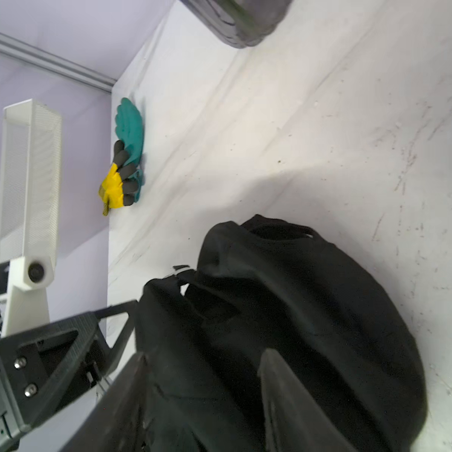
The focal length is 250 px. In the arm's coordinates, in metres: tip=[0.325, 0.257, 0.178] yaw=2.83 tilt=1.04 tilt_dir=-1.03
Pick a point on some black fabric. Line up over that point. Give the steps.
Black fabric: pixel (294, 313)
Spot straight below the gripper: (343, 323)
Error right in the image ≈ -0.022 m
Error up in the image ≈ 0.006 m
Image right, in the arm's axes = (cos(yaw), sin(yaw)) = (cos(2.83), sin(2.83)) = (-0.952, 0.307)
Image up, in the arm's axes = (-sin(yaw), cos(yaw)) = (-0.307, -0.952)
Move = error right · image right + error up · image up = -0.022 · (-0.952, 0.307) + 0.006 · (-0.307, -0.952) = (0.019, -0.012) m
Target = tip + move = (0.325, 0.257) + (0.019, -0.012) = (0.344, 0.245) m
Distance to move = √(0.019² + (-0.012)²) = 0.022 m
Lined up before moving (within 0.02 m)? 0.022 ≥ 0.02, so no
